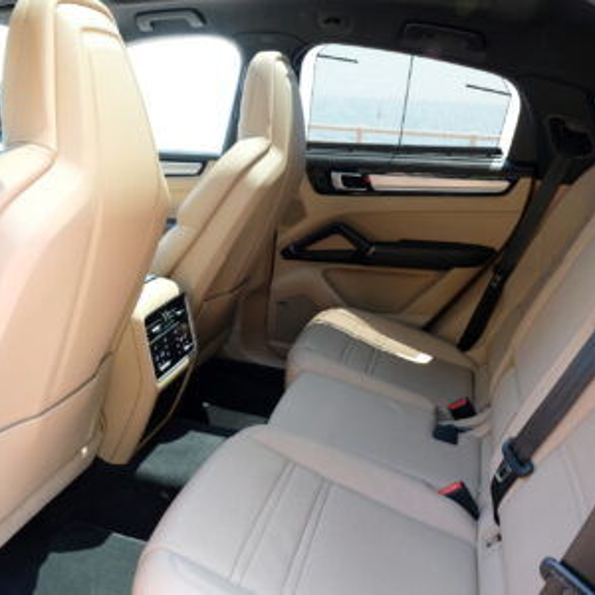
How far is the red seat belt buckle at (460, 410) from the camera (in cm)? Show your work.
Opposite edges: (448, 414), (473, 404)
Actual size ≈ 6.8 cm
Size in pixels = √((473 − 448)² + (414 − 404)²) = 27 px
Focal length ≈ 590 px
Depth = focal length × actual size ÷ size in pixels = 590 × 6.8 ÷ 27 = 148.6 cm
